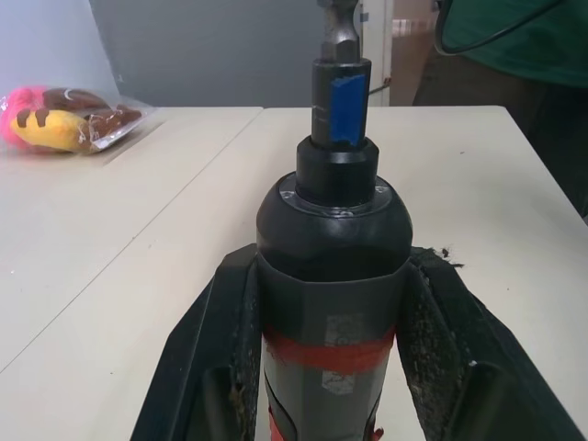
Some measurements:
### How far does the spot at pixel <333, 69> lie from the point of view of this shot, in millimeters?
64

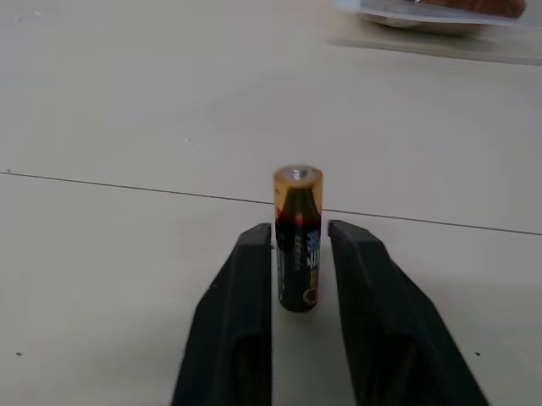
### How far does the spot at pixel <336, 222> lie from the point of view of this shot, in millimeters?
94

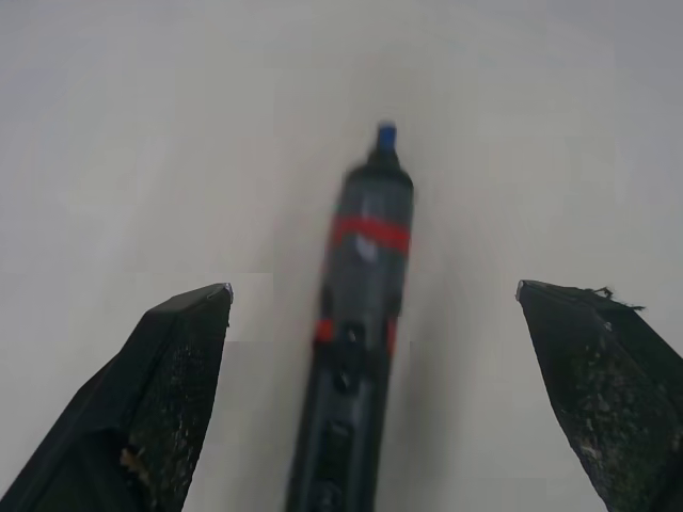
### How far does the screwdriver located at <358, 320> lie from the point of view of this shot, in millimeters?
157

